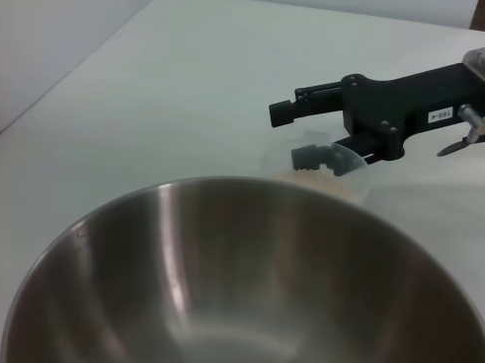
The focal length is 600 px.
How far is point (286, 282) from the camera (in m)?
0.39
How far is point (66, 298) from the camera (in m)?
0.34
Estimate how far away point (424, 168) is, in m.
0.52
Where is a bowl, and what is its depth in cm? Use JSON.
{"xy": [248, 311], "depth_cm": 39.2}
